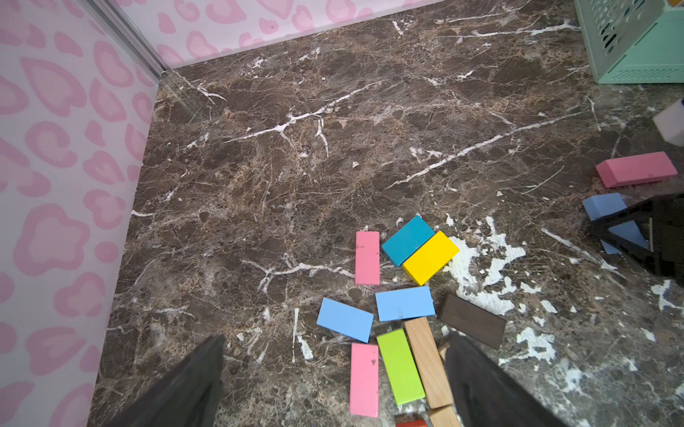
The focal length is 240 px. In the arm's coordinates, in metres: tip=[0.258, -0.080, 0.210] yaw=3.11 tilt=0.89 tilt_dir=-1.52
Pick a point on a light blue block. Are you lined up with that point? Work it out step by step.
Light blue block: pixel (407, 303)
Where the gripper would land if lowered vertically: (352, 333)
Gap right in the picture: about 0.061 m
Gap up in the picture: about 0.028 m
Picture right, in the arm's axes = (cos(yaw), sin(yaw)) = (cos(3.11), sin(3.11)) = (-1.000, 0.032)
Picture up, in the arm's axes = (-sin(yaw), cos(yaw)) = (-0.032, -1.000)
Move = gap right * picture right + gap up * picture up = 0.061 * (-1.000, 0.032) + 0.028 * (-0.032, -1.000) = (-0.062, -0.026) m
Goal = tip + move = (0.258, -0.080) + (-0.062, -0.026) = (0.196, -0.106) m
Distance to move = sqrt((-0.062)^2 + (-0.026)^2) = 0.067 m
Lined up (within 0.02 m)? 0.067 >= 0.02, so no
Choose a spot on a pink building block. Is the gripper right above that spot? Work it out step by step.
Pink building block: pixel (367, 276)
Where the gripper would land if lowered vertically: (352, 333)
Gap right in the picture: about 0.018 m
Gap up in the picture: about 0.057 m
Picture right, in the arm's axes = (cos(yaw), sin(yaw)) = (cos(3.11), sin(3.11)) = (-1.000, 0.032)
Picture up, in the arm's axes = (-sin(yaw), cos(yaw)) = (-0.032, -1.000)
Move = gap right * picture right + gap up * picture up = 0.018 * (-1.000, 0.032) + 0.057 * (-0.032, -1.000) = (-0.020, -0.056) m
Goal = tip + move = (0.258, -0.080) + (-0.020, -0.056) = (0.238, -0.136) m
Distance to move = sqrt((-0.020)^2 + (-0.056)^2) = 0.059 m
Lined up (within 0.02 m)? 0.059 >= 0.02, so no
